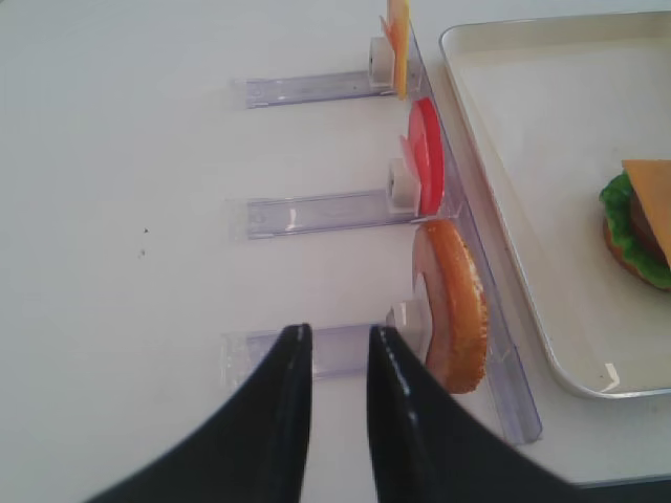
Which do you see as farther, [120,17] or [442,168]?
[120,17]

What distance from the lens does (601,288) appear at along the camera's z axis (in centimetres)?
32.5

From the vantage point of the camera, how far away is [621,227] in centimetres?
32.7

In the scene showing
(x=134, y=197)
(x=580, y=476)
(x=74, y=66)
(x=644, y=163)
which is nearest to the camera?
(x=580, y=476)

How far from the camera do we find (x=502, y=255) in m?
0.34

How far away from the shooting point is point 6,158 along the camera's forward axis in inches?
17.18

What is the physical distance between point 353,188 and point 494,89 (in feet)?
0.54

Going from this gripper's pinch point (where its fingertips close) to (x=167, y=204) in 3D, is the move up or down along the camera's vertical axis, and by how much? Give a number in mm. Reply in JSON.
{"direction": "up", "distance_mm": 46}

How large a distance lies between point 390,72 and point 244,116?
0.434ft

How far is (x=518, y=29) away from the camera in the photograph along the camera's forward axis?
480mm

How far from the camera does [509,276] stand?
1.098 ft

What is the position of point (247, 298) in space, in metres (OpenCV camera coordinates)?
(-0.059, 0.046, 0.339)

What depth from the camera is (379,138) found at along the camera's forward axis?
429 millimetres

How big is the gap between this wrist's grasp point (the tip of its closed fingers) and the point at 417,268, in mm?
159

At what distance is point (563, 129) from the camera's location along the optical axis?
0.42 m

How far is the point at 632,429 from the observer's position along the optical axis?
274mm

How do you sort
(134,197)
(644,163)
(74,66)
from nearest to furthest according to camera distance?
(644,163), (134,197), (74,66)

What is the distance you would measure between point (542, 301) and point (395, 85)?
219mm

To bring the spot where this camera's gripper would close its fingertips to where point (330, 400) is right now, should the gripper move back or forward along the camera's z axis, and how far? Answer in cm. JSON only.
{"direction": "forward", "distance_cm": 17.1}

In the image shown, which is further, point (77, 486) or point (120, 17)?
point (120, 17)

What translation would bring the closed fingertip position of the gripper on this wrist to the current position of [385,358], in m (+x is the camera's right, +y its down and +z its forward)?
(0.008, -0.003, -0.023)

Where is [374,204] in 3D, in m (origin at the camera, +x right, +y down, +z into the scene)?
(0.028, -0.017, 0.381)

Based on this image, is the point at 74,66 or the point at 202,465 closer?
the point at 202,465

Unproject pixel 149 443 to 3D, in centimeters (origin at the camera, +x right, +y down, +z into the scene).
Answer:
(-10.3, 11.9, 28.6)

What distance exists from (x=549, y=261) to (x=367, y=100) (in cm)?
21.3

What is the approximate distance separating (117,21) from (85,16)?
41 millimetres

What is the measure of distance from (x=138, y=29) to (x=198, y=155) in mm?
204
